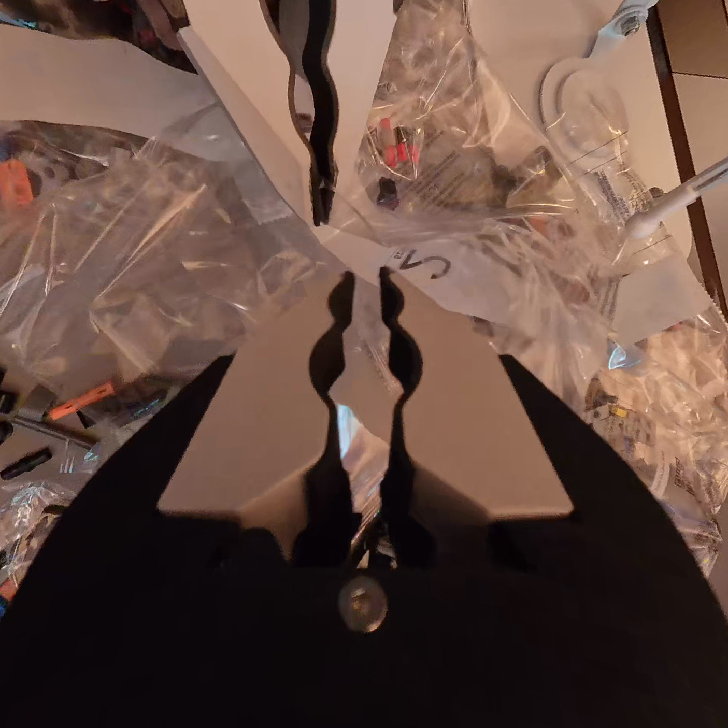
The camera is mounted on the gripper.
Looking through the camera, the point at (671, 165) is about 0.303m away.
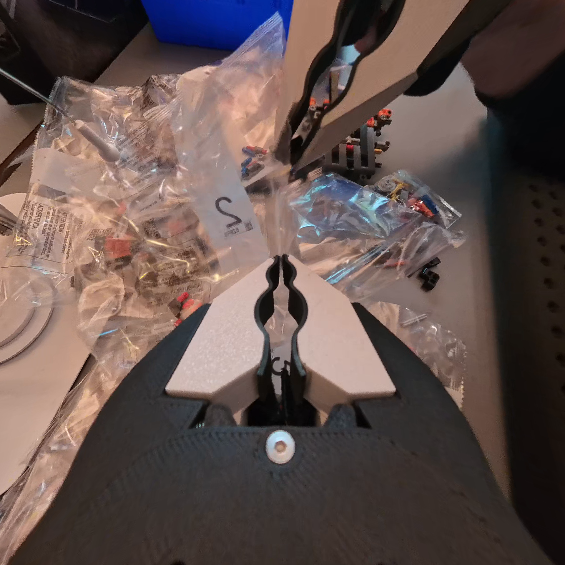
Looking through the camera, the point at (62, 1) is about 0.262m away.
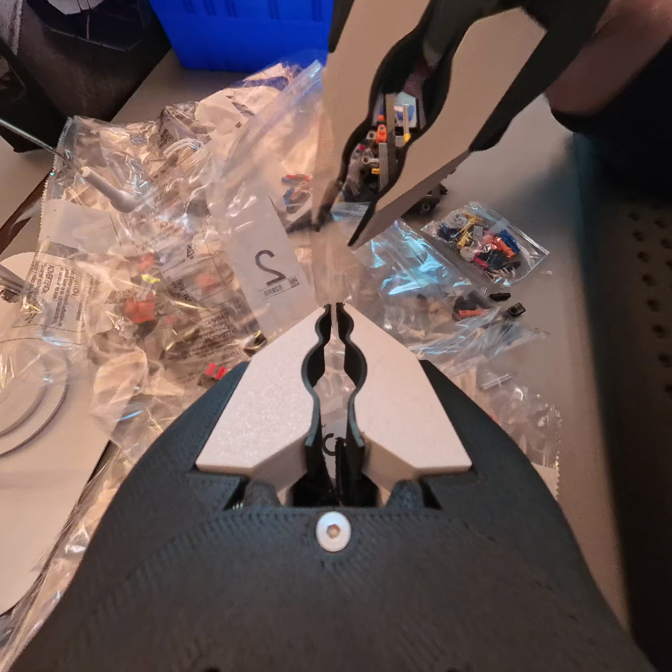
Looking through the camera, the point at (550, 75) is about 0.103m away.
